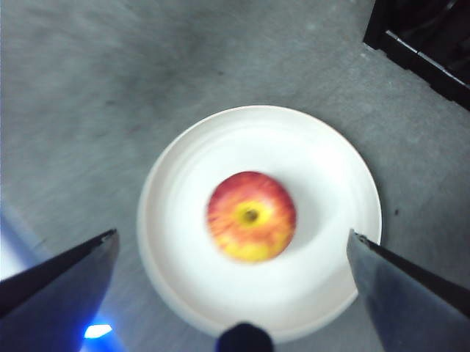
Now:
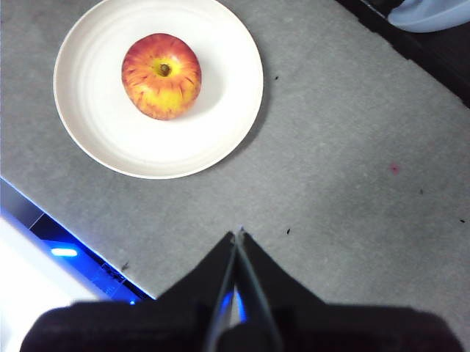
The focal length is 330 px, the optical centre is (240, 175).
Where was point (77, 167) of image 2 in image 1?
[151, 302]
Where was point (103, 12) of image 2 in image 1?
[195, 132]
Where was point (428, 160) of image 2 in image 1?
out of view
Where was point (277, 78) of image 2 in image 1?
[397, 212]
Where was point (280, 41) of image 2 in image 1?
[401, 165]
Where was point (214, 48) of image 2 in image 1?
[315, 173]
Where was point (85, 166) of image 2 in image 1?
[159, 302]
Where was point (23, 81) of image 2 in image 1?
[112, 199]
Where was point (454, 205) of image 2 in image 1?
out of view
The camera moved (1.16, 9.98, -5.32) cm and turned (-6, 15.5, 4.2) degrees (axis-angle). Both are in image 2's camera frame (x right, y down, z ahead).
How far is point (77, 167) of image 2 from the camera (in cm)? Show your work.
In image 1: (151, 302)
Lens distortion: small
Corrected for the turn = (151, 302) rotated by (6, -15.5, -4.2) degrees = (60, 285)
Disparity in y = 285 − 167 = 118 px
Pixels from centre = 285 − 175 = 110 px
Depth = (focal length × move down − pixels from centre × move ahead) / disparity = (330 × 9.98 − 110 × (-5.32)) / 118 = (3293.4 − (-585.2)) / 118 = 3878.6 / 118 = 32.9 cm
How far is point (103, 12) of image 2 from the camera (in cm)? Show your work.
In image 1: (195, 132)
Lens distortion: small
Corrected for the turn = (195, 132) rotated by (6, -15.5, -4.2) degrees = (91, 98)
Disparity in y = 98 − 12 = 86 px
Pixels from centre = 98 − 175 = -77 px
Depth = (focal length × move down − pixels from centre × move ahead) / disparity = (330 × 9.98 − (-77) × (-5.32)) / 86 = (3293.4 − 409.64) / 86 = 2883.76 / 86 = 33.5 cm
